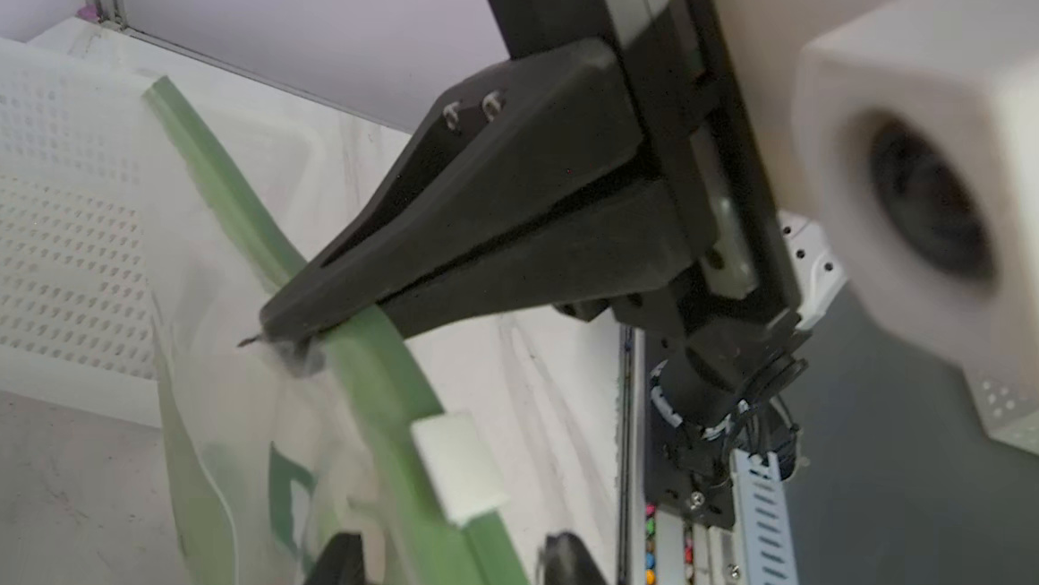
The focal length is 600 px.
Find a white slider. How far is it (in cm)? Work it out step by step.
Location: (455, 465)
Endpoints: (438, 415), (481, 516)
Span in pixels = √((481 - 438)² + (516 - 415)²) = 110 px
Physical span ≈ 1.5 cm
Depth = focal length · physical span / span in pixels = 600 · 1.5 / 110 = 8.2 cm
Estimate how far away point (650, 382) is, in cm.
54.7
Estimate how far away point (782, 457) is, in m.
0.539
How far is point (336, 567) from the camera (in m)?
0.083
